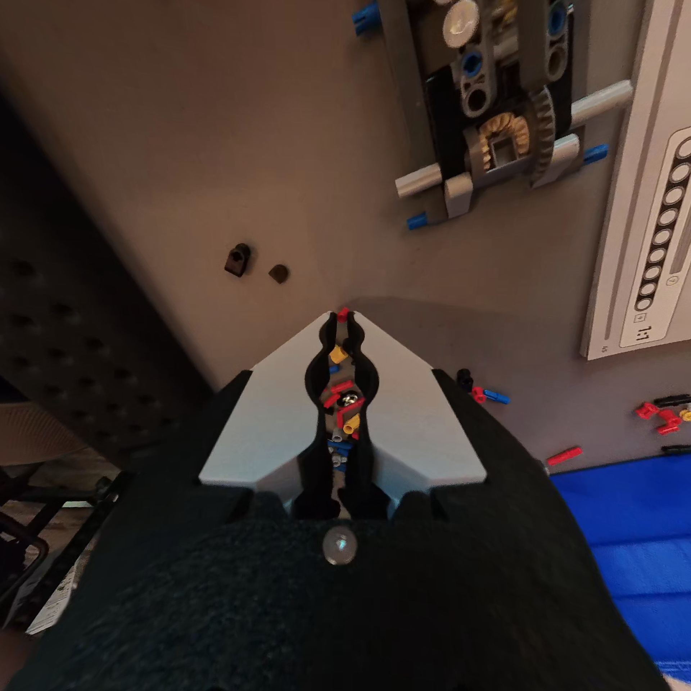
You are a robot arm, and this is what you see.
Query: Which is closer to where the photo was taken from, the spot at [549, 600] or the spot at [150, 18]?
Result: The spot at [549, 600].
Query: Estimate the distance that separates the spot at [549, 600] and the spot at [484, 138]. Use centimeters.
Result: Around 12.1 centimeters.
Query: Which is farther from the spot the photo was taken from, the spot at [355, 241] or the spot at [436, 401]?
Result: The spot at [355, 241].
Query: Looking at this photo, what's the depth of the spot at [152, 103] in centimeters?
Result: Around 11.2 centimeters.
